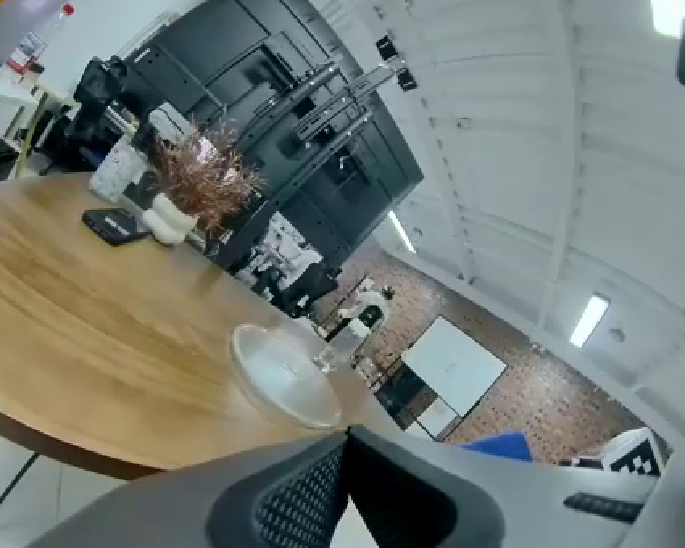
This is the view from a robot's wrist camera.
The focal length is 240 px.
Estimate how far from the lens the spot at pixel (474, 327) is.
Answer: Roughly 12.0 ft
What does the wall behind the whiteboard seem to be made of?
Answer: It seems to be made of brick.
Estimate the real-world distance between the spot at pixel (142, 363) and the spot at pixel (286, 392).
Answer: Roughly 0.7 ft
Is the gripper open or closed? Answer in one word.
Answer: Closed
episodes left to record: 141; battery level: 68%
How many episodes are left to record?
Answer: 141 episodes
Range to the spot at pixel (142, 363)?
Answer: Roughly 0.6 ft
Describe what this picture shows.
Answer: A tilted view of an office-like room shows a wooden table with a pale round dish, a white vase of reddish-brown dried plants and a small black device, with the back of a large dark screen behind it and a gripper at the bottom edge.
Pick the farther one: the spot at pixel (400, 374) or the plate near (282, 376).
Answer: The spot at pixel (400, 374)
